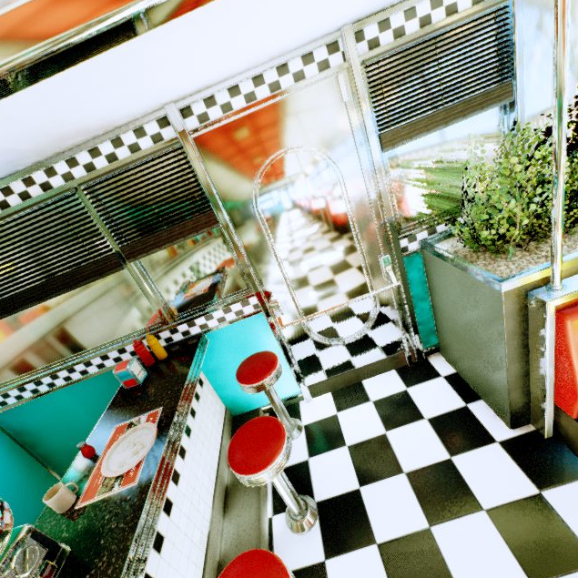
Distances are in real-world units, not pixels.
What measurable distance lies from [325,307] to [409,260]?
802 millimetres

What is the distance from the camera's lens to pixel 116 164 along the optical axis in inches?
76.6

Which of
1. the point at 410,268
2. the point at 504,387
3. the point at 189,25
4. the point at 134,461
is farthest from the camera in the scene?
the point at 410,268

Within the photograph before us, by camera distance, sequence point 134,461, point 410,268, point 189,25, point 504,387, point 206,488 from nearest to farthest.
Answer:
1. point 189,25
2. point 134,461
3. point 504,387
4. point 206,488
5. point 410,268

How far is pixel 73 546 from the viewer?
1.18 m

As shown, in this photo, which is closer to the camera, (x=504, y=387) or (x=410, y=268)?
(x=504, y=387)

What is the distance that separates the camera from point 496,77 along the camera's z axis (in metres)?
1.91

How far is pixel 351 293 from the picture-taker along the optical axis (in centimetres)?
253

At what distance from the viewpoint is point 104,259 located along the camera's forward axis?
7.05 feet

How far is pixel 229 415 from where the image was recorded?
283 cm

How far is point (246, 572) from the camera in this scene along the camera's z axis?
1.17 metres

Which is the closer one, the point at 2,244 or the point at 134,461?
the point at 134,461

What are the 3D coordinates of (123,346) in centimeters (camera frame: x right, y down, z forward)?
(-143, 49, 250)

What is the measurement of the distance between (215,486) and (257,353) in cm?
100

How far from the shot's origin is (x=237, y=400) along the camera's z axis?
2.88m

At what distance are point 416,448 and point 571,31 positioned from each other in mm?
2984

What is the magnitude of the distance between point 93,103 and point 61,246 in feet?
3.78

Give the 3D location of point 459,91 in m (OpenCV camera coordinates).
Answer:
(1.13, -1.31, 1.94)

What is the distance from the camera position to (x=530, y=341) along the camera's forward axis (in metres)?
1.72

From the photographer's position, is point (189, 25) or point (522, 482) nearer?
point (189, 25)

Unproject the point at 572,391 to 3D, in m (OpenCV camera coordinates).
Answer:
(1.56, 0.57, 1.61)

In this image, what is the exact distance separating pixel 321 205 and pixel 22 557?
2.30 meters

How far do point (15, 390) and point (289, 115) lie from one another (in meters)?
3.27
